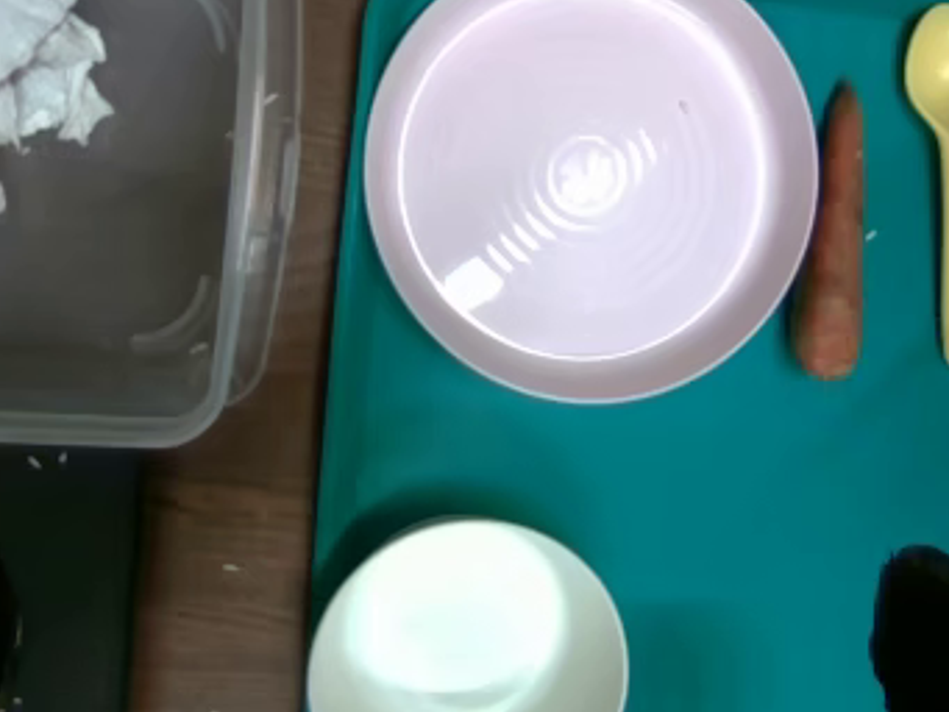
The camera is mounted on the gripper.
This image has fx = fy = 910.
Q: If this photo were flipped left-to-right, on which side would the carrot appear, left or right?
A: Left
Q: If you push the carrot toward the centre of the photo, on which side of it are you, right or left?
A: Right
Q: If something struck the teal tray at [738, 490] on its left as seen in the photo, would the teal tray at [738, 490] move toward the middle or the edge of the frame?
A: The edge
